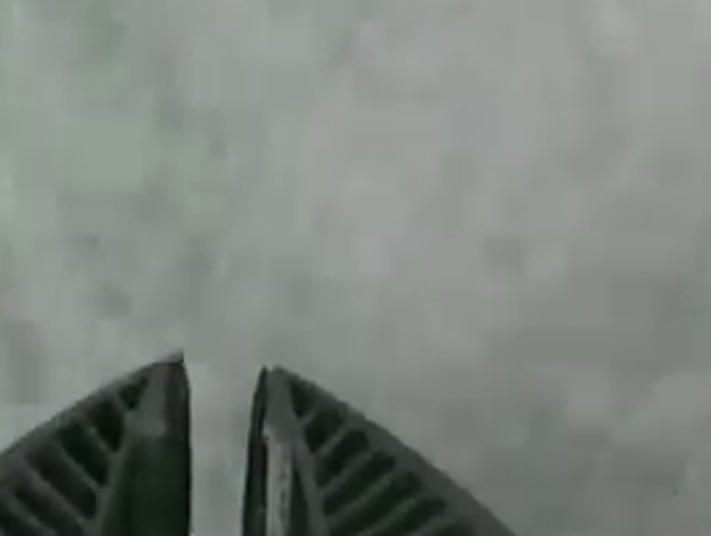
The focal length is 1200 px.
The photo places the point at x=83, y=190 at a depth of 7.0 inches.
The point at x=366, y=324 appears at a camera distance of 7.2 inches.
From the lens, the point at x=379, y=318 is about 7.2 inches away.
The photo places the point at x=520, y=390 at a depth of 7.3 inches.
